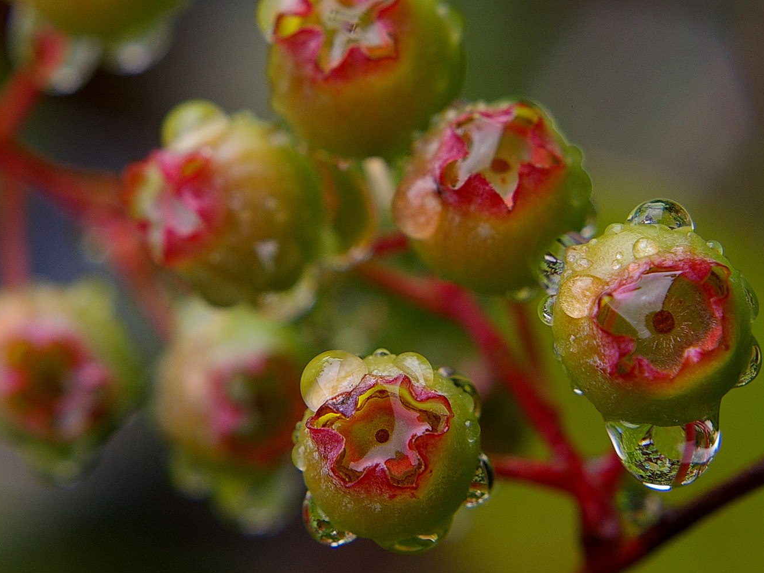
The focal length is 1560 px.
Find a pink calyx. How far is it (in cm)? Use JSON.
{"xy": [173, 203], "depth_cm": 5.7}
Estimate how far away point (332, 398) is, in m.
0.049
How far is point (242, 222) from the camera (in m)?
0.056
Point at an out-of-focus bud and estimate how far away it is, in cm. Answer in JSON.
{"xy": [233, 412], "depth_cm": 6.8}
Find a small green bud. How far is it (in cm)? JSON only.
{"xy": [229, 204], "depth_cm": 5.7}
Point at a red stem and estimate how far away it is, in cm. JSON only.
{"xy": [11, 232], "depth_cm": 7.8}
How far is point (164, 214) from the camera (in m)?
0.057
